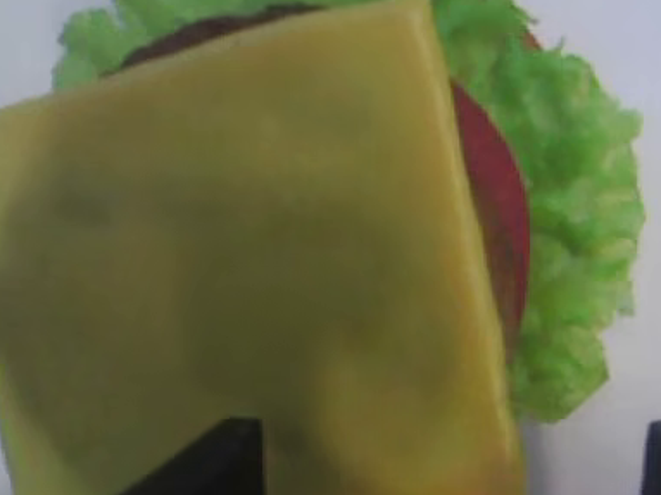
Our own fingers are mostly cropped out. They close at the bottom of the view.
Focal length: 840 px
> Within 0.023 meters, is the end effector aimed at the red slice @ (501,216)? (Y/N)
N
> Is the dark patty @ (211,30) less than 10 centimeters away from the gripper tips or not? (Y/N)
Y
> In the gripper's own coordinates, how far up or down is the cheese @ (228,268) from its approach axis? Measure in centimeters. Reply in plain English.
The gripper's vertical error to the cheese @ (228,268), expressed in its own frame, is 2.5 centimeters up.
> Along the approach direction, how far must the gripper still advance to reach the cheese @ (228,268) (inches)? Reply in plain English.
The approach depth from the fingertips to the cheese @ (228,268) is about 1.0 inches.
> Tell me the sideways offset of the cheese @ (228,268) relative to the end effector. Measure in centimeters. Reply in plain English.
To be in line with the cheese @ (228,268), the fingertips should slide 3.6 centimeters to the left.
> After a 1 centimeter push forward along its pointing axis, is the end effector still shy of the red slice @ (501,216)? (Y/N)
Y
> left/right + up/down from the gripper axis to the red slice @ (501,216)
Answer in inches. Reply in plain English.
In the gripper's own frame, pointing the fingers straight at the red slice @ (501,216) calls for a shift of 0.3 inches to the right and 1.3 inches up.
